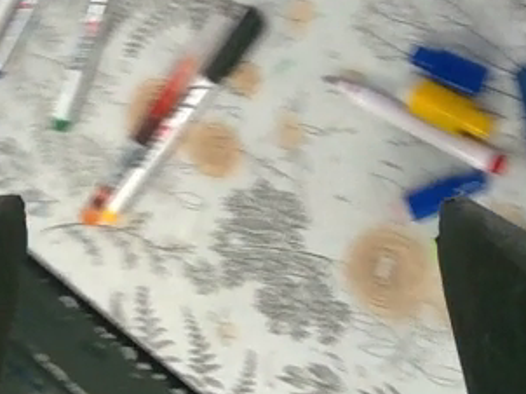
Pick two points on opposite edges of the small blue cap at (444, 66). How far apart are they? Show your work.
Physical size ≈ 3.1 cm
Opposite edges: (414, 53), (482, 83)
Size in pixels = sqrt((482 - 414)^2 + (83 - 53)^2) = 74 px
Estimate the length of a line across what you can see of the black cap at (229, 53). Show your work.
Physical size ≈ 4.2 cm
Opposite edges: (211, 81), (258, 10)
Size in pixels = sqrt((258 - 211)^2 + (81 - 10)^2) = 85 px
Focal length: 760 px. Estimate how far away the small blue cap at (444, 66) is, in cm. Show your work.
Distance from the camera = focal length * physical size / size in pixels = 760 * 3.1 / 74 = 31.8 cm
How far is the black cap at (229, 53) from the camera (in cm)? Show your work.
Distance from the camera = focal length * physical size / size in pixels = 760 * 4.2 / 85 = 37.6 cm
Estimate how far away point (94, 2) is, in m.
0.42
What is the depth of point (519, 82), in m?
0.30
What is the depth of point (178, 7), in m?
0.40
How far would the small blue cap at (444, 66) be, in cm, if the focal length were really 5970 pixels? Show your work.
Distance from the camera = focal length * physical size / size in pixels = 5970 * 3.1 / 74 = 250.1 cm
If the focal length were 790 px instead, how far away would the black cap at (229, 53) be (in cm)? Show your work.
Distance from the camera = focal length * physical size / size in pixels = 790 * 4.2 / 85 = 39.0 cm
